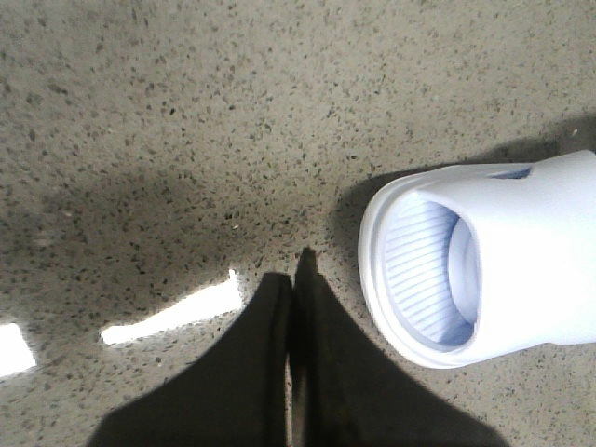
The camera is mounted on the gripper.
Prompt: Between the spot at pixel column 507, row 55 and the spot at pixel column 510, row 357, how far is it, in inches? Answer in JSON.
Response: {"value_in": 6.9}

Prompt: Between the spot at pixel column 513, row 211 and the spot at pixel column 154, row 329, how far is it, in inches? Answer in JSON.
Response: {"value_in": 6.5}

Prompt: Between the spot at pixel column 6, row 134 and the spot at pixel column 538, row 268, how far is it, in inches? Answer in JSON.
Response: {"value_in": 9.0}

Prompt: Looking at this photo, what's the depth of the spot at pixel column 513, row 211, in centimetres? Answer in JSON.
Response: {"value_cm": 20.7}

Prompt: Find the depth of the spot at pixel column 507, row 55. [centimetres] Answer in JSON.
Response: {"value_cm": 26.7}

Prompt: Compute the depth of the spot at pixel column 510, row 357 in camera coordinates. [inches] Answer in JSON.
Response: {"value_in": 10.6}

